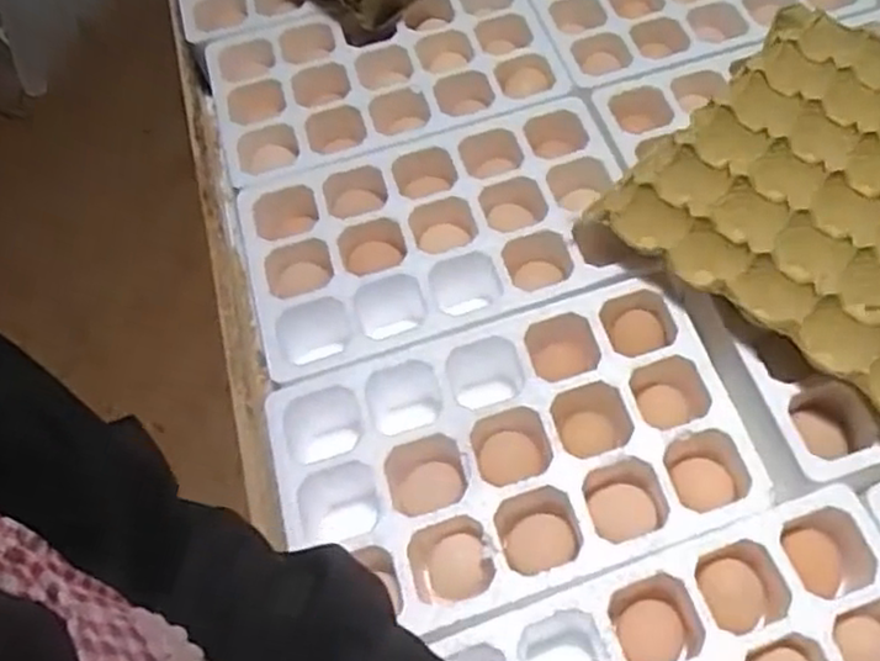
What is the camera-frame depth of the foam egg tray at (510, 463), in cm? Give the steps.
Opposite edges: (286, 537), (727, 393)
Actual span across the view ≈ 31.3 cm
Apparent span = √((727 - 286)² + (537 - 393)²) = 464 px
Focal length ≈ 810 px
Distance = focal length · actual span / apparent span = 810 · 31.3 / 464 = 54.6 cm
